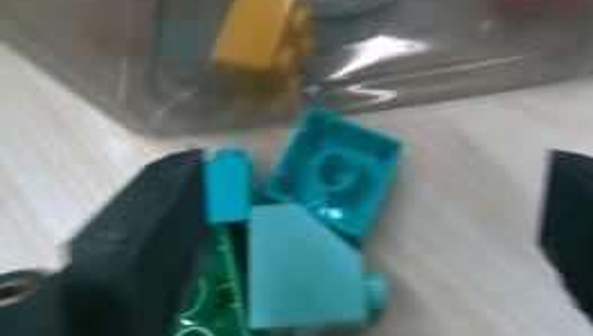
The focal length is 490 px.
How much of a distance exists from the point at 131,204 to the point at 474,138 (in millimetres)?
125

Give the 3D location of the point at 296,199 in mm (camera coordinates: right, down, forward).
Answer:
(0, 10, 153)

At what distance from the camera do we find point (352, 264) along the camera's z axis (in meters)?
0.125

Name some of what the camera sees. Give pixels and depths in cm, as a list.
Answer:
- teal sloped brick [307, 273]: 12.6 cm
- upturned teal square brick [334, 172]: 15.2 cm
- yellow brick [262, 34]: 14.9 cm

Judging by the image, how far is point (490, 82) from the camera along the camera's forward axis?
6.72 inches

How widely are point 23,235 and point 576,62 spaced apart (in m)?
0.202

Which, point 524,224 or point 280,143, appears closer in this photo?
point 524,224

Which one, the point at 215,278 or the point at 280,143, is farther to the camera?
the point at 280,143

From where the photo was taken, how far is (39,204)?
18.3 cm

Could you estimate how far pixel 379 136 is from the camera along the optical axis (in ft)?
0.480

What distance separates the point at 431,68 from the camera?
175 mm

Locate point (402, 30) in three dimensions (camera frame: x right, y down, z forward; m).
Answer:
(0.041, -0.052, 0.182)

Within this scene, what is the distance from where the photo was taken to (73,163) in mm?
188

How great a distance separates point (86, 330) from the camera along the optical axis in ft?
0.214

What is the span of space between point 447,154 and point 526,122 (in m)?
0.030

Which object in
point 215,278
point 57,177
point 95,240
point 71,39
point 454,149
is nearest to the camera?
point 95,240

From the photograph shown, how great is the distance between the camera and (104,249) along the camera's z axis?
0.215ft

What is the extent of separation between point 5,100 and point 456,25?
18.1cm
